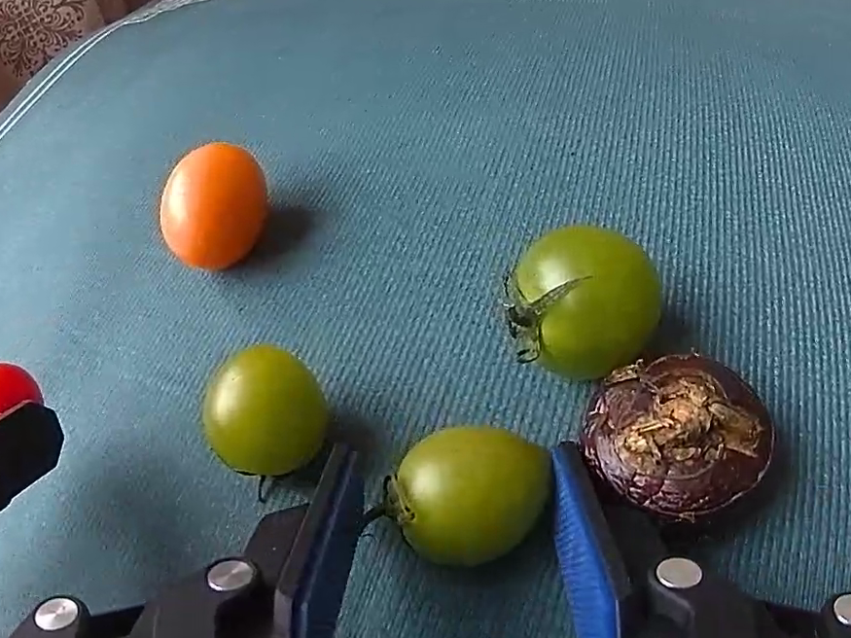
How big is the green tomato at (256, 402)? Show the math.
Physical size ≈ 2.9 cm
Edge pixels: (228, 360), (299, 467)
Size in pixels = √((299 - 228)² + (467 - 360)²) = 128 px
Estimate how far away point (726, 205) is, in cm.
17.0
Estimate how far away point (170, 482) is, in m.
0.141
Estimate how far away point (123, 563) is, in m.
0.127
